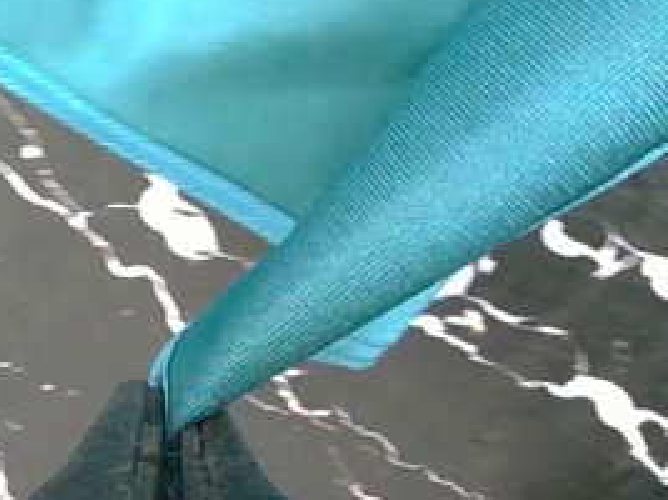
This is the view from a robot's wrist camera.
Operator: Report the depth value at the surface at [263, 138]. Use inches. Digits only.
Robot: 9.4
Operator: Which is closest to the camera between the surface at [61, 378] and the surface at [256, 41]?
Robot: surface at [256, 41]
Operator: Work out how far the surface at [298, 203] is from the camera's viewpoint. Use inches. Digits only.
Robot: 9.7
